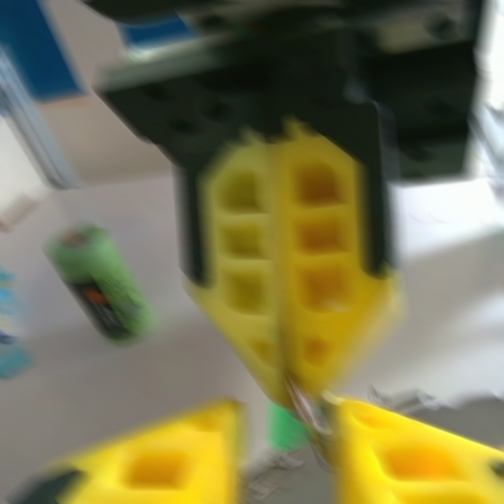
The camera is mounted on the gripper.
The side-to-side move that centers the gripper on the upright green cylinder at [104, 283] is 0.155 m left.
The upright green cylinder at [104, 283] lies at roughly 0.374 m from the camera.
